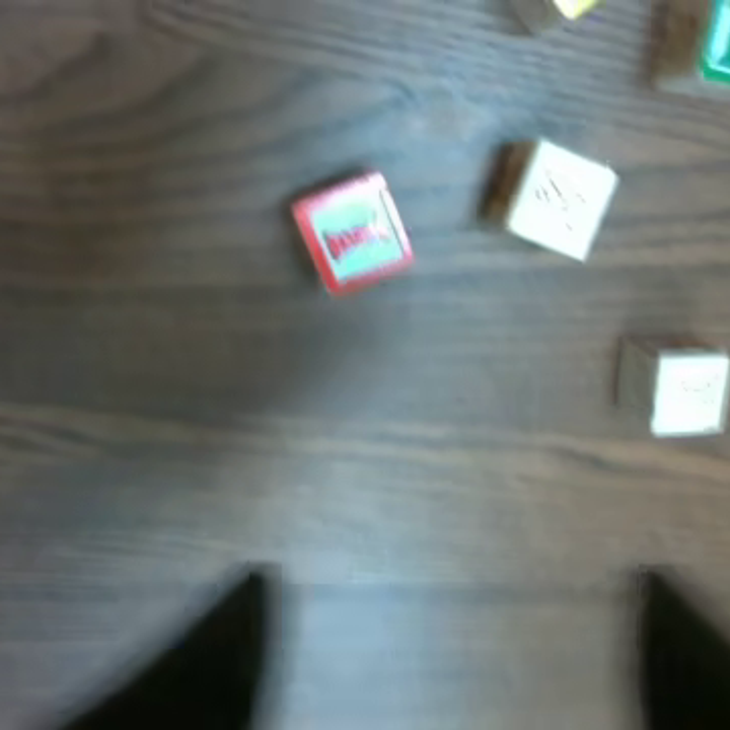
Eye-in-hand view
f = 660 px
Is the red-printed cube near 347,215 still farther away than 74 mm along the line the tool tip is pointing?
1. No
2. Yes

2

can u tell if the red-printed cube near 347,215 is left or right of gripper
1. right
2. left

2

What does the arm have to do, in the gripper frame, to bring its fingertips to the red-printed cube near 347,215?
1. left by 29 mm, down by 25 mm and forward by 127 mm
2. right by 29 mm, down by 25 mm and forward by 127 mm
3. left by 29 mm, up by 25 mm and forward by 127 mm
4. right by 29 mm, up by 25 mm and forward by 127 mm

3

